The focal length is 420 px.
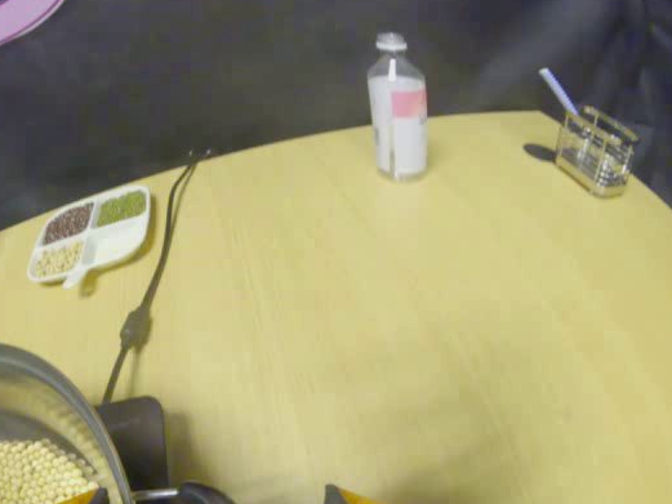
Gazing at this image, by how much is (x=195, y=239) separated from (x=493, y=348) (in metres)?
0.314

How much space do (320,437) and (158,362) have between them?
15.2 centimetres

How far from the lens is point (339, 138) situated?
0.590 metres

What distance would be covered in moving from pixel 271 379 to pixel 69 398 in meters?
0.161

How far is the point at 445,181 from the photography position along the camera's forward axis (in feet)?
1.605

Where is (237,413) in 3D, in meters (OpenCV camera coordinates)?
(-0.066, 0.129, 0.267)

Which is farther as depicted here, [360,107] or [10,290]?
[360,107]

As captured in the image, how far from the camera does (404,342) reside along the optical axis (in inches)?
12.31

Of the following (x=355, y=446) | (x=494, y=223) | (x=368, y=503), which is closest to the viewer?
(x=368, y=503)

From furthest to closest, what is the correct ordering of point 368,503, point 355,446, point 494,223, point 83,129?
1. point 83,129
2. point 494,223
3. point 355,446
4. point 368,503

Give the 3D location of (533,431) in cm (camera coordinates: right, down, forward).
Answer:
(14.9, 12.7, 24.5)

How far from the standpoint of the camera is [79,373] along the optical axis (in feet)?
0.956

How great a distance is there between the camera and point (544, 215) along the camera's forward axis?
43.7 cm

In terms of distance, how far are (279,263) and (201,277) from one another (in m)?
0.075

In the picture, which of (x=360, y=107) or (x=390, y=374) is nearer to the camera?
(x=390, y=374)

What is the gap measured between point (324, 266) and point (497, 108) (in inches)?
20.29

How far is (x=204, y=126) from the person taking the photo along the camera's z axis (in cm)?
54.4

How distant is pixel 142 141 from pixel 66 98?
132 millimetres

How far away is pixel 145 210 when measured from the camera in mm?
444

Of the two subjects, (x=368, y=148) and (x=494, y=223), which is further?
(x=368, y=148)

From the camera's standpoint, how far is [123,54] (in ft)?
1.388

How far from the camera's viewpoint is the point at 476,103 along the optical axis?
25.26 inches

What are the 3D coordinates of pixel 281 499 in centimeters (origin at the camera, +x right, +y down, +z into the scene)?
(-2.5, 17.3, 21.6)
